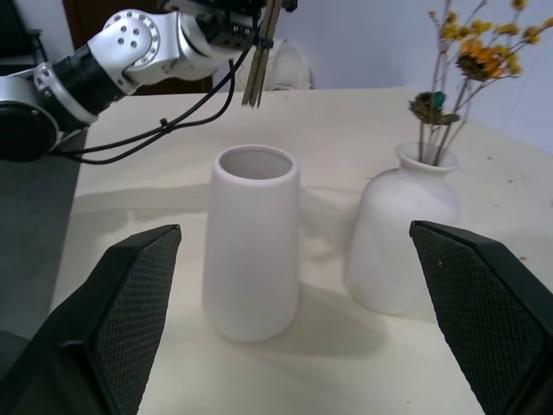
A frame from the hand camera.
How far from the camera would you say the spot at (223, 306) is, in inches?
9.9 in
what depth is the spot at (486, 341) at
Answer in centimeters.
6.9 cm
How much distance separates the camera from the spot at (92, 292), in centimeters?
6.3 cm
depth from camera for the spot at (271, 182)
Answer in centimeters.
20.7 cm
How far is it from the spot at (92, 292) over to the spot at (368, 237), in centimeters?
24.2 cm
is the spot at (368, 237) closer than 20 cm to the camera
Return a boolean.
False
